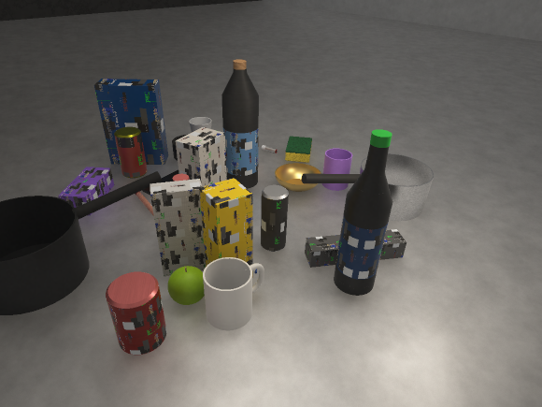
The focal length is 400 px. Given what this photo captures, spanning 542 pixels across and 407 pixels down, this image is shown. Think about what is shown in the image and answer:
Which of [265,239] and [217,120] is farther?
[217,120]

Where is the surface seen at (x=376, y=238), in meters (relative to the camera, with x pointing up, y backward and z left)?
(-0.057, -0.659, -0.175)

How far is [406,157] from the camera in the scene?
39.90 inches

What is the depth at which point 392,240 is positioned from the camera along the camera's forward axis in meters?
0.802

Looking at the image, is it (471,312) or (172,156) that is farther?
(172,156)

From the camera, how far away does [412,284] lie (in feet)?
2.476

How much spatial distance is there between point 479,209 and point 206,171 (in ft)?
2.223

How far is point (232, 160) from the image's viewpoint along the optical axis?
99.9 centimetres

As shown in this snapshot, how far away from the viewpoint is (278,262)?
0.799m

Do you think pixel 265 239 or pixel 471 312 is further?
pixel 265 239

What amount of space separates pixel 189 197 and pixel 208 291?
164 mm

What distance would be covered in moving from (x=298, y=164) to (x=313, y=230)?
260 millimetres

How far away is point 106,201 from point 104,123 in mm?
402

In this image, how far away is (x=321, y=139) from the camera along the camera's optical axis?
1325 mm

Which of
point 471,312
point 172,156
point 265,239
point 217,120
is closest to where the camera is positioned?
point 471,312

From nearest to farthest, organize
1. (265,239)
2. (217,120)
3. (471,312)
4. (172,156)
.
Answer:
(471,312), (265,239), (172,156), (217,120)

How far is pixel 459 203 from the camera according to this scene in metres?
1.009

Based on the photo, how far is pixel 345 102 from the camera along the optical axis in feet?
5.441

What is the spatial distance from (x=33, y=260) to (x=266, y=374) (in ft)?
1.340

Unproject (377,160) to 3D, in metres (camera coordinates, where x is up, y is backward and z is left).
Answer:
(0.065, -0.605, -0.163)

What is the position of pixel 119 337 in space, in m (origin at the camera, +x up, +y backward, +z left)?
(-0.200, -0.595, 0.228)

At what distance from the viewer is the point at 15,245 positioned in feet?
2.616

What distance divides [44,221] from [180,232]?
0.305 metres
